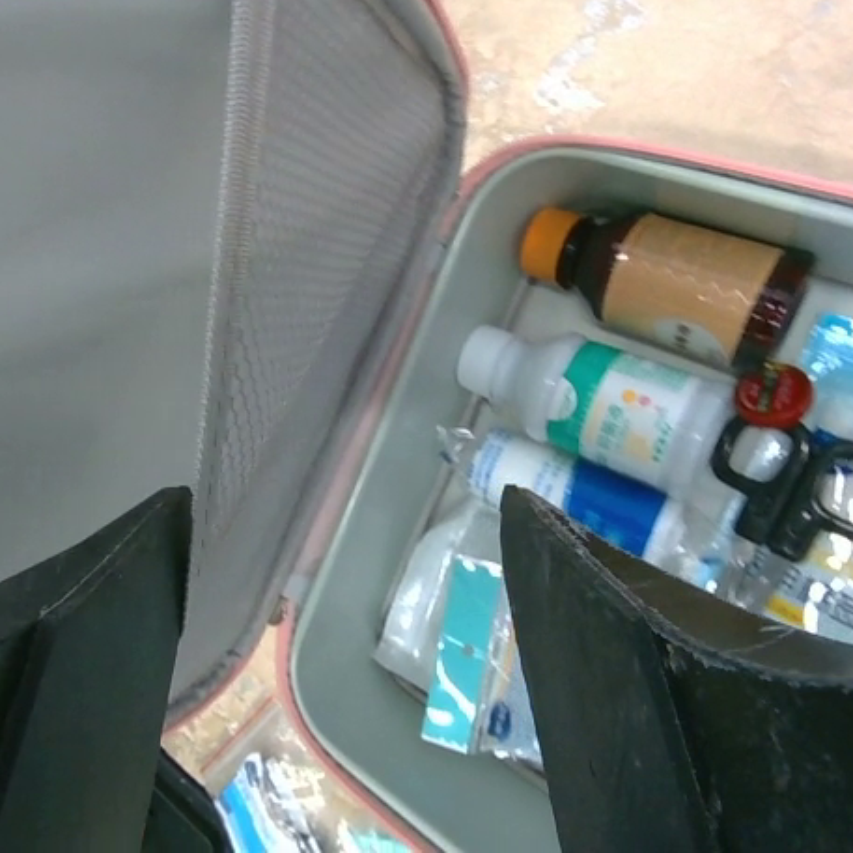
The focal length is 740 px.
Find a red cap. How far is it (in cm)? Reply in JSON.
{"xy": [773, 396], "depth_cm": 26.3}
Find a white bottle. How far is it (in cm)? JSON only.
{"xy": [635, 415], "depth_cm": 26.0}
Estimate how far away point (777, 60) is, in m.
0.28
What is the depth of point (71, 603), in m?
0.09
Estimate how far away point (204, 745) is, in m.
0.43
